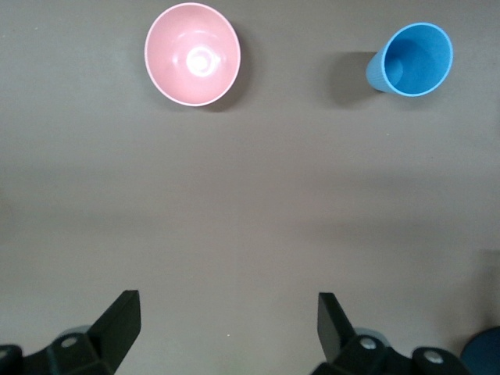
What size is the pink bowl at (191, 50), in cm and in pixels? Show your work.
Physical size ≈ 13.6 cm
Edges: (157, 18), (227, 89)
Size in the image = √((227 − 157)² + (89 − 18)²) = 100 px
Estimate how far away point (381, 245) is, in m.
0.528
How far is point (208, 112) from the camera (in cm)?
49.2
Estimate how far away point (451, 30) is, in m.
0.443
